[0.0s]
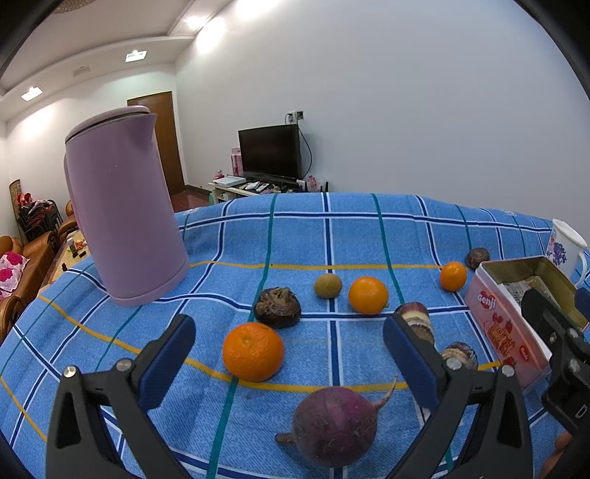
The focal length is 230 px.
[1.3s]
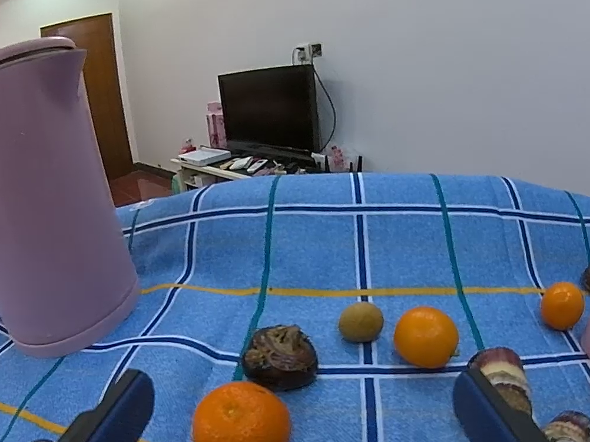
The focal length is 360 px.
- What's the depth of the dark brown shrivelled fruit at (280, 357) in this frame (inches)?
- Approximately 7.8 inches.
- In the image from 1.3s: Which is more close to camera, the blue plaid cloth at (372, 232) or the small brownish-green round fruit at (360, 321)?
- The nearer one is the small brownish-green round fruit.
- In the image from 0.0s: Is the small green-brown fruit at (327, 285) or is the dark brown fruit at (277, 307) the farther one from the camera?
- Probably the small green-brown fruit.
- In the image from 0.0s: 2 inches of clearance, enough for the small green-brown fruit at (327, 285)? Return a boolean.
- True
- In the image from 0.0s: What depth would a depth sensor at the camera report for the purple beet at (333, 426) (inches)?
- Somewhere near 3.4 inches.
